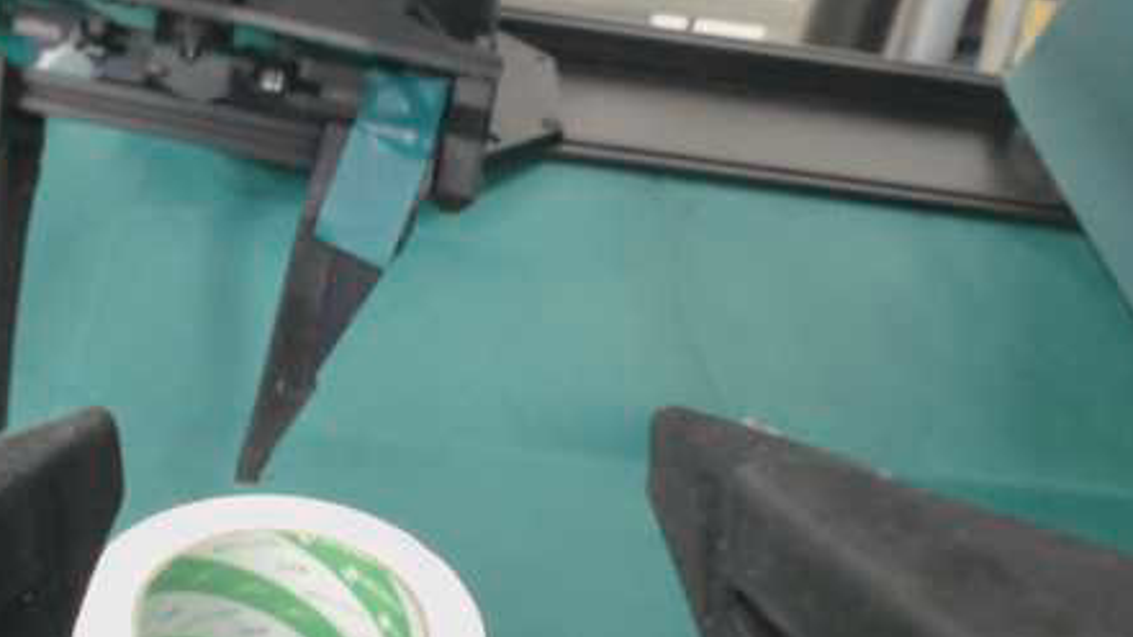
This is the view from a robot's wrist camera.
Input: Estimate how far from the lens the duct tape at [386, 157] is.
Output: 13.3 inches
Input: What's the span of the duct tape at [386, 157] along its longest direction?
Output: 1.5 inches
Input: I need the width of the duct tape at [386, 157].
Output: 0.7 inches
